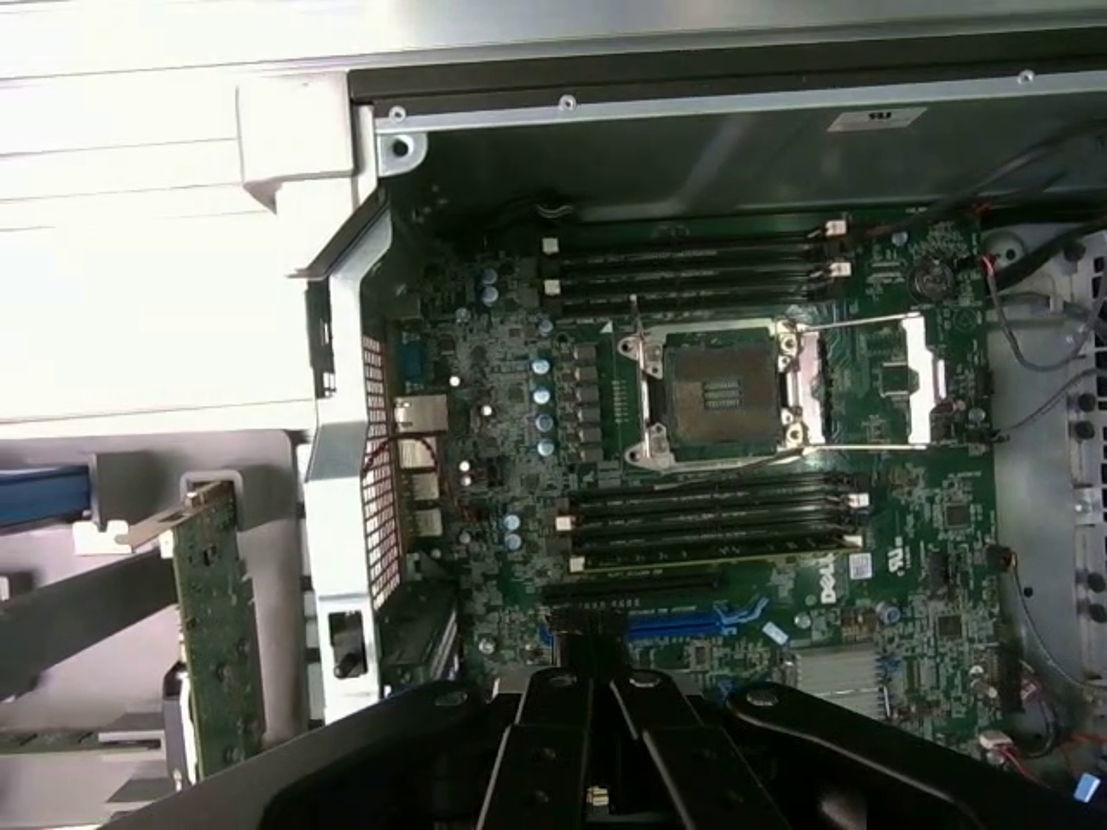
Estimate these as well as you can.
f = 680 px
> Is the processor chip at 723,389 too wide to fit in a gripper that opens to 10 centimetres? (yes/no)
No.
> Tell me the move, in the camera's own directions (left/right, up/down, forward/back), that brings the processor chip at 723,389 to where the motherboard at 710,431 is. I need it in centimeters.
0.7 centimetres left, 2.1 centimetres down and 0.0 centimetres forward.
